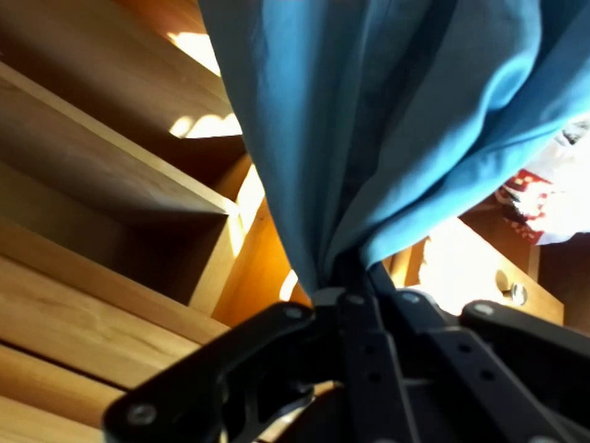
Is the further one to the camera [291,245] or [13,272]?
[13,272]

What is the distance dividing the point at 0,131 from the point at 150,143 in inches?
5.36

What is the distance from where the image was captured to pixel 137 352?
293 mm

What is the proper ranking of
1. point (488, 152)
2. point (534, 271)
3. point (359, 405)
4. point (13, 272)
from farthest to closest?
point (534, 271) > point (13, 272) > point (488, 152) > point (359, 405)

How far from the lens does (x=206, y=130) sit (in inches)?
16.25

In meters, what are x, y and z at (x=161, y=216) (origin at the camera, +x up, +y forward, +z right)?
(0.004, 0.378, -0.113)

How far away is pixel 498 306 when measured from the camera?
122 mm

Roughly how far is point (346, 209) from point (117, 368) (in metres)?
0.217

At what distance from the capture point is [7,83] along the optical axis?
0.290 metres

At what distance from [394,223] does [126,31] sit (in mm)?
306

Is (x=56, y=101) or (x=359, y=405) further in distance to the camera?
(x=56, y=101)

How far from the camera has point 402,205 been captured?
0.466 feet

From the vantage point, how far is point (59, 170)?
0.367 metres

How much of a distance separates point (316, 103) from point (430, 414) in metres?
0.097

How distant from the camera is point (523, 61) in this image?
125 millimetres

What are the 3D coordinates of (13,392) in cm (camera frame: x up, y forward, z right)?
(-10.7, 27.7, -17.7)

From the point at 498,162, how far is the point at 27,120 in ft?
1.033

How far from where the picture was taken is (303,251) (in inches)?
6.07

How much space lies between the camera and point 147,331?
0.295 metres

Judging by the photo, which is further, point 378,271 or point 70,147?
point 70,147

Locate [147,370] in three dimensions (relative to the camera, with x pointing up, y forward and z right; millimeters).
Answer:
(-99, 296, -98)

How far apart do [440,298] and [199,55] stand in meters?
0.294

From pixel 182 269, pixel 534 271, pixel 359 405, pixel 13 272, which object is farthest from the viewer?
pixel 534 271
